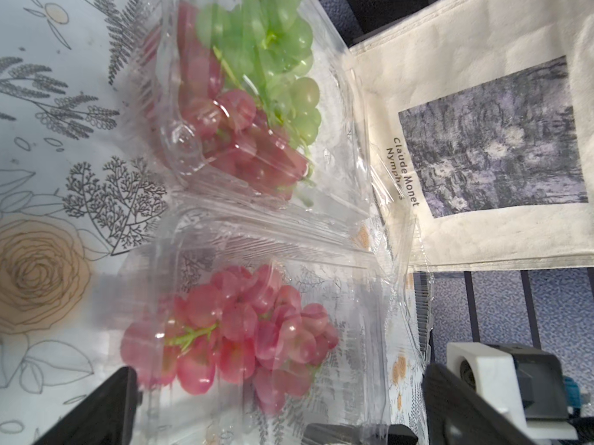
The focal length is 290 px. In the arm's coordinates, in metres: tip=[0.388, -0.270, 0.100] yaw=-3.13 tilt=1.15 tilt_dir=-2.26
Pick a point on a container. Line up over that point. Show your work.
Container: pixel (227, 429)
Going straight down, the gripper lands at: (148, 357)
Offset right in the picture: about 0.060 m
Offset up in the picture: about -0.044 m
Picture right, in the arm's axes = (cos(yaw), sin(yaw)) = (cos(-3.13), sin(-3.13)) = (-1.000, -0.012)
Picture up, in the arm's axes = (-sin(yaw), cos(yaw)) = (0.012, -1.000)
Move = offset right * picture right + offset up * picture up = 0.060 * (-1.000, -0.012) + (-0.044) * (0.012, -1.000) = (-0.061, 0.043) m
New position = tip + move = (0.388, -0.270) + (-0.061, 0.043) = (0.327, -0.227) m
Distance to move = sqrt((-0.061)^2 + 0.043^2) = 0.075 m
Already lined up (within 0.02 m)? 0.075 >= 0.02, so no
